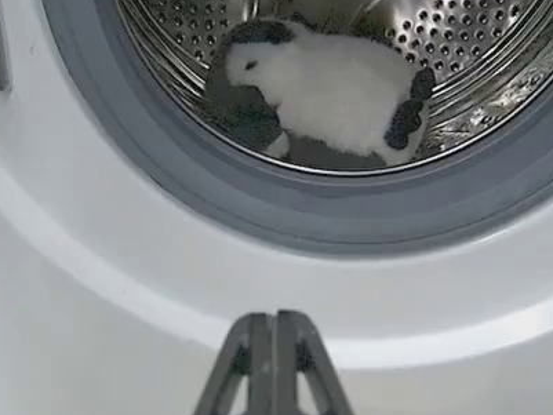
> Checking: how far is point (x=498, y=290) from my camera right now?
approximately 44.9 centimeters
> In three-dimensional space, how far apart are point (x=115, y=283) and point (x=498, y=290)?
approximately 25.8 centimeters
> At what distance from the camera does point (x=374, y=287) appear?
approximately 45.6 centimeters
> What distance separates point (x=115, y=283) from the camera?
approximately 46.2 centimeters
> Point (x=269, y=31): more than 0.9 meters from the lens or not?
no
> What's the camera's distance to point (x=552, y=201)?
approximately 42.2 centimeters
